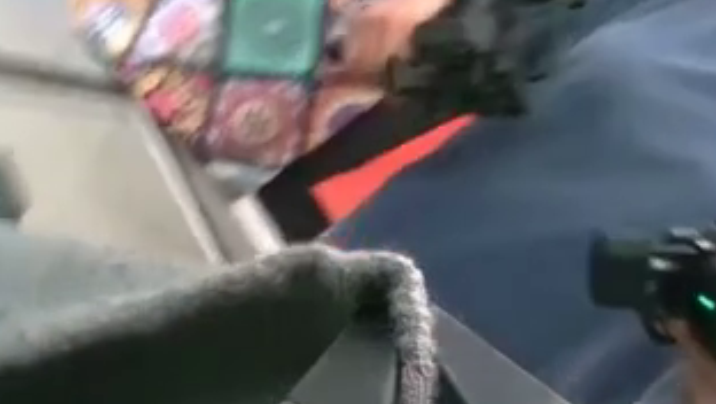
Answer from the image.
Distance of the surface at x=205, y=92 from camera < 4 m?
=> yep
Find the depth of the surface at x=81, y=42. Give it in meters. Roughly is fine. Answer in a sentence.
=> The camera's distance to the surface at x=81, y=42 comes out to 2.6 m.
Which one is closer to the lens, the surface at x=86, y=171 or the surface at x=125, y=120, in this image? Answer in a sentence.
=> Checking the surface at x=86, y=171 against the surface at x=125, y=120, the one with less depth is the surface at x=86, y=171.
I want to know how far the surface at x=203, y=14 is from the camera. Give it in meters. Roughly is fine. Answer in a sentence.
=> Judging by eye, the surface at x=203, y=14 is 2.7 m from the camera.
Between the surface at x=177, y=106 and the surface at x=205, y=92, how far is it? Give it in meters. Roughly is fine. Answer in a sentence.
=> The distance of the surface at x=205, y=92 from the surface at x=177, y=106 is about 0.1 m.
Measure how far the surface at x=131, y=17 and the surface at x=203, y=14 are from each other. Give it in meters. Roughly is fine. Answer in a sentence.
=> distance from the surface at x=131, y=17 to the surface at x=203, y=14 is roughly 0.3 m
For this image, determine the depth of the surface at x=177, y=106. Give it in meters. Roughly is fine. Answer in a sentence.
=> In camera coordinates, the surface at x=177, y=106 has a depth of 2.6 m.
How distant is the surface at x=125, y=120 from the surface at x=81, y=42? Give it in meters. Roughly is fine. Answer in a sentence.
=> The surface at x=125, y=120 lies at a distance from the surface at x=81, y=42 of about 0.3 m.
